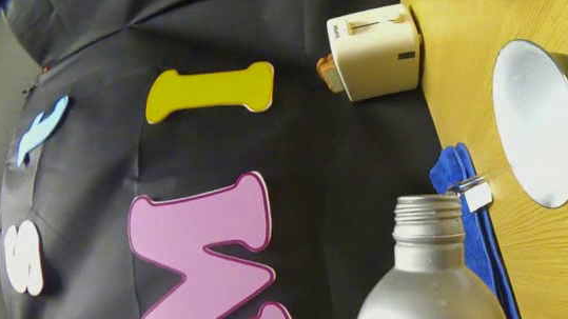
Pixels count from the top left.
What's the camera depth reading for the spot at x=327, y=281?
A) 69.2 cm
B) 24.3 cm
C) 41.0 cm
C) 41.0 cm
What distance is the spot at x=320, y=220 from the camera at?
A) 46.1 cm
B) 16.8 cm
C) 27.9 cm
A) 46.1 cm
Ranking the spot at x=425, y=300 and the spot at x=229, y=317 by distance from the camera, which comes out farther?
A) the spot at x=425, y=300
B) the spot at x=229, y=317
B) the spot at x=229, y=317
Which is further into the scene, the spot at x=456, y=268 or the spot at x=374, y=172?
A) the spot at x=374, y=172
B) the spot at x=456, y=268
A) the spot at x=374, y=172
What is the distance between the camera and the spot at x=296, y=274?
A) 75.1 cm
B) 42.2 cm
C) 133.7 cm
B) 42.2 cm
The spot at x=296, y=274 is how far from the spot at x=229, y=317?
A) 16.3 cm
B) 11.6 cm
B) 11.6 cm
